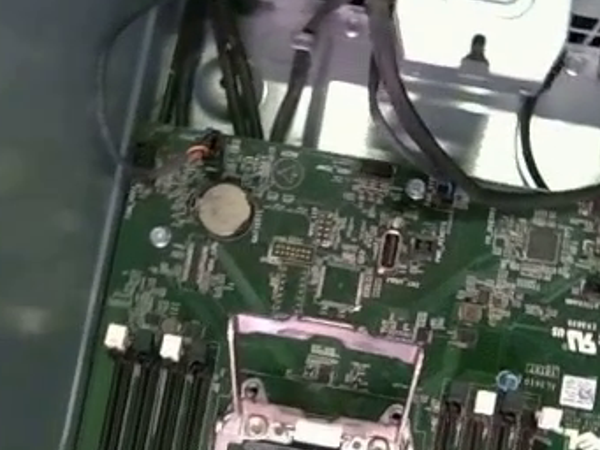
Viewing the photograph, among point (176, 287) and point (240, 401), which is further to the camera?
point (176, 287)

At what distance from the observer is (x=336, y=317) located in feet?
0.874

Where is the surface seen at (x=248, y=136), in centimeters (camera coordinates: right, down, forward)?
(-2.0, -3.6, 29.3)

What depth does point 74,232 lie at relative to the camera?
24.9 centimetres

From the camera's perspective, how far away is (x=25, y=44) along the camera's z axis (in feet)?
0.661

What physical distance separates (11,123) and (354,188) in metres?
0.125

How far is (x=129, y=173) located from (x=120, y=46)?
48 mm

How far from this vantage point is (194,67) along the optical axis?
0.304m

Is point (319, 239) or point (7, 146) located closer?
point (7, 146)

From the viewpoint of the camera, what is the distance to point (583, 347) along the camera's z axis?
10.03 inches

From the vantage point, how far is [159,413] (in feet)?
0.872

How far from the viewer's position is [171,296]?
0.274 meters

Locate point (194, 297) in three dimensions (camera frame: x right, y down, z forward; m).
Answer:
(-0.040, 0.029, 0.273)

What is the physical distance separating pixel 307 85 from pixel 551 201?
111mm

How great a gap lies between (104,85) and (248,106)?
0.065 metres

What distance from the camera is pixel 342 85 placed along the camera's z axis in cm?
29.5

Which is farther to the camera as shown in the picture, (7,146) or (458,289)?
(458,289)

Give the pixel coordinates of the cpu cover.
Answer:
(326, 331)
